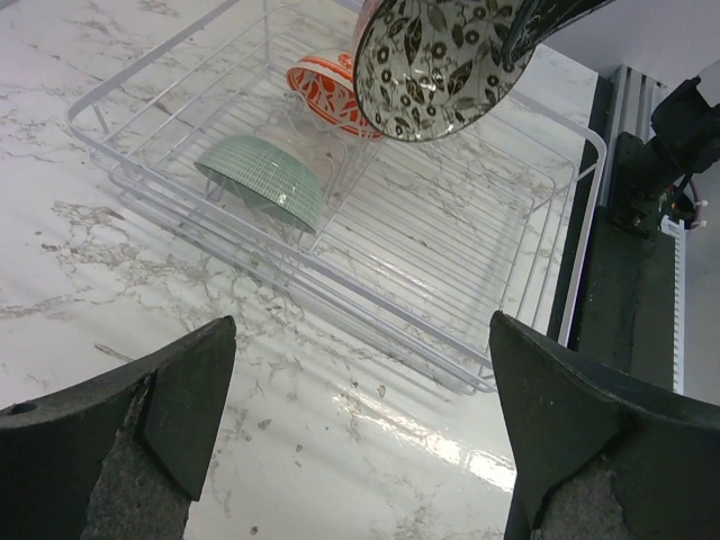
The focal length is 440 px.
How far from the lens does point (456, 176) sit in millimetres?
543

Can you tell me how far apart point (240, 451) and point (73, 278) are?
203 mm

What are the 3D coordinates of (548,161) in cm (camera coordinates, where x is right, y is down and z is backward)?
(24.9, -15.2, -60.3)

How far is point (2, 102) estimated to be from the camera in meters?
0.434

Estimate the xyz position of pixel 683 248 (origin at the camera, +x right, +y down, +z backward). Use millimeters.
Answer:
(424, -32, -584)

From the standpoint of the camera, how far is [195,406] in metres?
0.114

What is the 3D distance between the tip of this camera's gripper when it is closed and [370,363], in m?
0.259

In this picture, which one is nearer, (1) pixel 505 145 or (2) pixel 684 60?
(1) pixel 505 145

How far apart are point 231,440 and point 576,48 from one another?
0.854m

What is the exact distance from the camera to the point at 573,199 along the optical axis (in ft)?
1.899

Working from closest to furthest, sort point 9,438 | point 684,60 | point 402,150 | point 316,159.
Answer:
point 9,438, point 316,159, point 402,150, point 684,60

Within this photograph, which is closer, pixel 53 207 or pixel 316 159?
pixel 53 207

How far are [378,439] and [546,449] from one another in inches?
11.28

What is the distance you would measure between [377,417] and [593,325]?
0.270 m

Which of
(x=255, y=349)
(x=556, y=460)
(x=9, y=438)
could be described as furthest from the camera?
(x=255, y=349)

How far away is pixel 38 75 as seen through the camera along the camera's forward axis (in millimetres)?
460

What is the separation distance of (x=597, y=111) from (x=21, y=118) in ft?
2.570

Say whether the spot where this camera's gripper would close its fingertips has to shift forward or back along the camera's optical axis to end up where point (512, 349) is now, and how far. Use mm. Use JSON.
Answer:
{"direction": "back", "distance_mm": 24}

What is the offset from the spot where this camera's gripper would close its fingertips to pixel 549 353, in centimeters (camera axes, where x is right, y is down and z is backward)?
(4.5, 0.1, 4.5)

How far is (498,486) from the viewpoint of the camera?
376 millimetres

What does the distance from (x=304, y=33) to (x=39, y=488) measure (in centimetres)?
65.3

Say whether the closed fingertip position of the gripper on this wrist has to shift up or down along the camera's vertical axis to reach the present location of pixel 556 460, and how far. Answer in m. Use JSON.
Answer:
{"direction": "down", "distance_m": 0.023}

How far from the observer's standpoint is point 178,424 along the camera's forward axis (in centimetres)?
10.4

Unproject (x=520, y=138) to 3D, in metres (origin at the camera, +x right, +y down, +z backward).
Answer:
(0.213, -0.184, -0.610)

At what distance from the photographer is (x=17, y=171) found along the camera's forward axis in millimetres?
403

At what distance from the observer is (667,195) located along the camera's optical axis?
2.080ft

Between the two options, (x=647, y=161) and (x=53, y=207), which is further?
(x=647, y=161)
